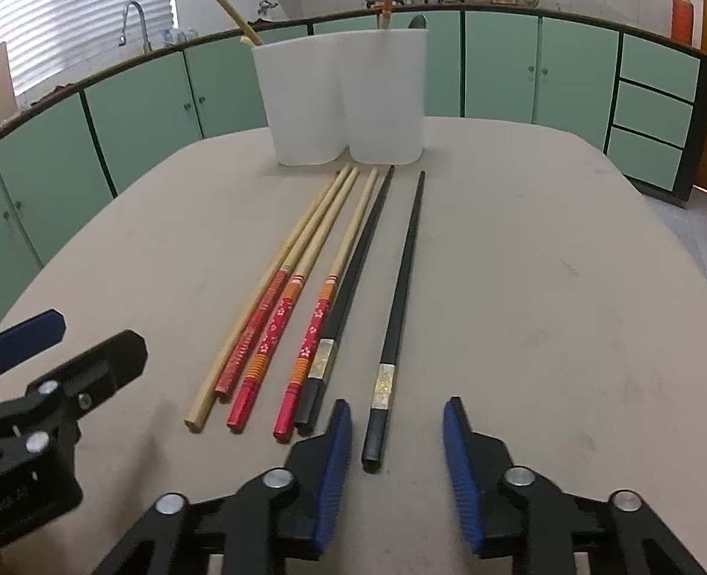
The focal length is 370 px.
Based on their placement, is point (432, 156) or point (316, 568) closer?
point (316, 568)

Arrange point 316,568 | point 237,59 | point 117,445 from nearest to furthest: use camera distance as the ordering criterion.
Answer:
point 316,568 < point 117,445 < point 237,59

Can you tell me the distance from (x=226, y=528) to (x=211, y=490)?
59mm

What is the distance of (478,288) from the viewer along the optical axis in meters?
0.17

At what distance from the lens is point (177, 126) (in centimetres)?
140.1

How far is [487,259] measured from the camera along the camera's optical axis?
0.618 ft

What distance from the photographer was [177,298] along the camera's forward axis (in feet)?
0.65

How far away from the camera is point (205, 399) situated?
136 mm

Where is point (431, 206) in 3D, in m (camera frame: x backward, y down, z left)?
(-0.240, -0.055, -0.052)

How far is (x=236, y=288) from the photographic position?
198mm

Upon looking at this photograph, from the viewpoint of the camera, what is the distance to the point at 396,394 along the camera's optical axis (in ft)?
0.43

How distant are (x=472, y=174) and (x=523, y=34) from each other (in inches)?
61.39

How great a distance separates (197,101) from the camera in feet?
4.68

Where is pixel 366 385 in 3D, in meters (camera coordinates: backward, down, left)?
(-0.137, 0.038, -0.005)

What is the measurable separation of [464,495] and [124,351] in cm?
12.1

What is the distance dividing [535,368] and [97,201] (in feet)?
5.41

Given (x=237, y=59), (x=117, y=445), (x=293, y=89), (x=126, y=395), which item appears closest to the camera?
(x=117, y=445)

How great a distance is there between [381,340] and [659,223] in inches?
9.34

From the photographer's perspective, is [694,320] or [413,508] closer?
[413,508]

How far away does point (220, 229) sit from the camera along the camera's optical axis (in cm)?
25.8

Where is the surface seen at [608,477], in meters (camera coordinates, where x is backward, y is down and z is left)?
(-0.089, 0.064, -0.086)

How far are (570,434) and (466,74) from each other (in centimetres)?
185.9
